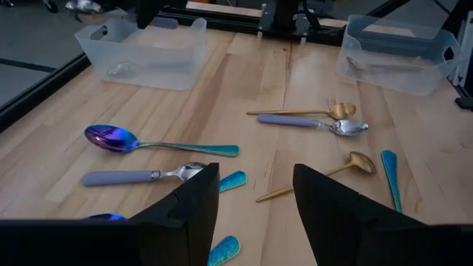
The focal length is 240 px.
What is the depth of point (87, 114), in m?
0.373
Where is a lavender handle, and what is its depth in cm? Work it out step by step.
Pixel: (264, 117)
Edges: (257, 117), (315, 123)
Size in pixels = √((315 − 257)² + (123 − 117)²) = 58 px
Physical size ≈ 9.2 cm
Distance = focal length × physical size / size in pixels = 240 × 9.2 / 58 = 38.1 cm
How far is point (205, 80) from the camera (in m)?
0.454
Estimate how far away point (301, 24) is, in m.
0.613
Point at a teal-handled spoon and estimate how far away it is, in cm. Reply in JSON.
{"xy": [112, 137], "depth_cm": 31.0}
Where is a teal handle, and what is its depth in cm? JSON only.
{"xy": [229, 151], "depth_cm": 33.1}
